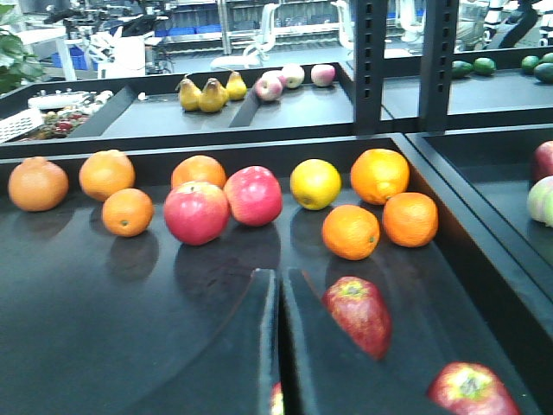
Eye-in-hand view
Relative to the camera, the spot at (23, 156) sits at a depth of 96.2 cm.
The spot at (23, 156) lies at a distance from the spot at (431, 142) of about 87.0 cm.
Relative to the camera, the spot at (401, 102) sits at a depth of 127.6 cm.
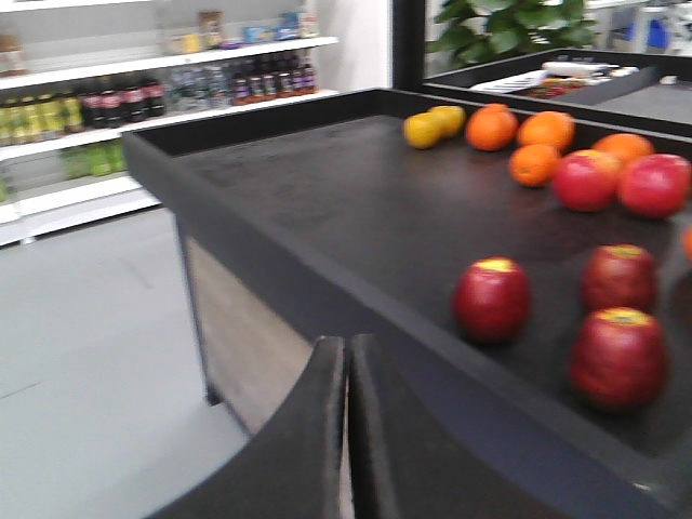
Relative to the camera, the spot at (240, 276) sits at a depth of 77.5 cm.
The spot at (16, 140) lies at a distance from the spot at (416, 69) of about 205.7 cm.
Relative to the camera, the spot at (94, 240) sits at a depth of 256.6 cm.
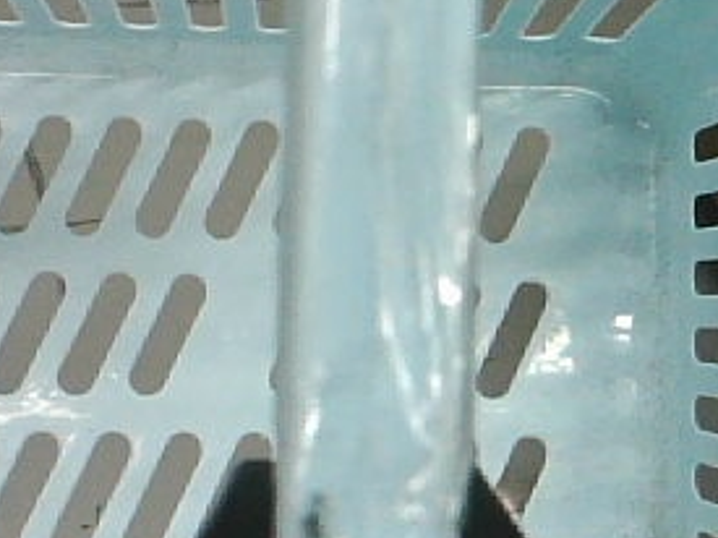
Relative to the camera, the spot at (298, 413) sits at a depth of 8.9 cm.
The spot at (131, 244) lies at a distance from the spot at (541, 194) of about 10.7 cm.
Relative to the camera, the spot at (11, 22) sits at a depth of 31.0 cm.
